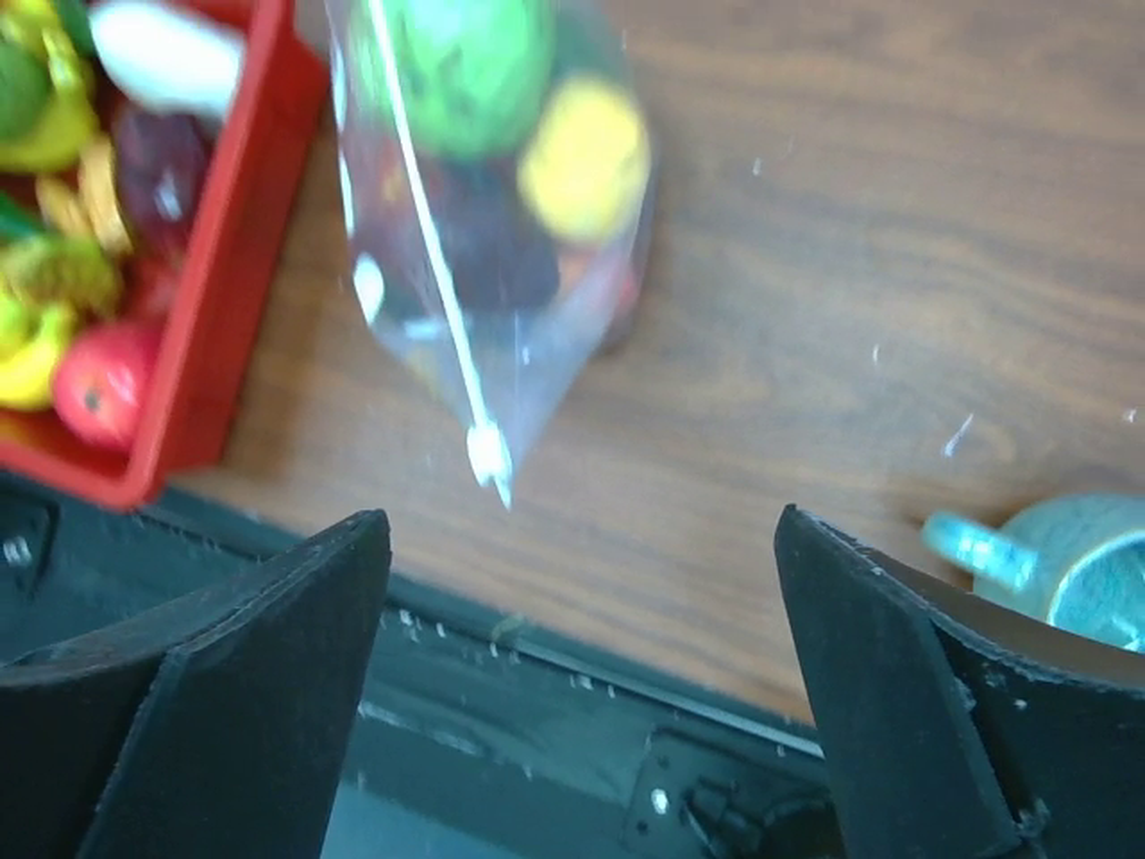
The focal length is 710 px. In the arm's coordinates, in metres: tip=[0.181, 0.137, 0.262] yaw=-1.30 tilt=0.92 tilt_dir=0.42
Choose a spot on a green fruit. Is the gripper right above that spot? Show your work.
Green fruit: at (29, 99)
Going straight down, the gripper lands at: (669, 487)
Gap right in the image ≈ -0.352 m
Gap up in the image ≈ 0.218 m
Image right, in the arm's axes = (cos(yaw), sin(yaw)) = (cos(-1.30), sin(-1.30)) = (0.267, -0.964)
Image up, in the arm's axes = (-sin(yaw), cos(yaw)) = (0.964, 0.267)
Move = gap right · image right + gap up · image up = -0.352 · (0.267, -0.964) + 0.218 · (0.964, 0.267) = (0.116, 0.398) m
Target = tip + move = (0.181, 0.137) + (0.116, 0.398) = (0.297, 0.535) m
Distance to move = √(0.116² + 0.398²) = 0.415 m
Lined up (within 0.02 m)? 0.415 ≥ 0.02, so no
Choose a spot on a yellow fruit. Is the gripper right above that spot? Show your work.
Yellow fruit: at (25, 374)
Going straight down, the gripper lands at: (669, 487)
Gap right in the image ≈ -0.367 m
Gap up in the image ≈ 0.065 m
Image right, in the arm's axes = (cos(yaw), sin(yaw)) = (cos(-1.30), sin(-1.30)) = (0.267, -0.964)
Image up, in the arm's axes = (-sin(yaw), cos(yaw)) = (0.964, 0.267)
Move = gap right · image right + gap up · image up = -0.367 · (0.267, -0.964) + 0.065 · (0.964, 0.267) = (-0.035, 0.371) m
Target = tip + move = (0.181, 0.137) + (-0.035, 0.371) = (0.146, 0.508) m
Distance to move = √((-0.035)² + 0.371²) = 0.373 m
Lined up (within 0.02 m)? 0.373 ≥ 0.02, so no
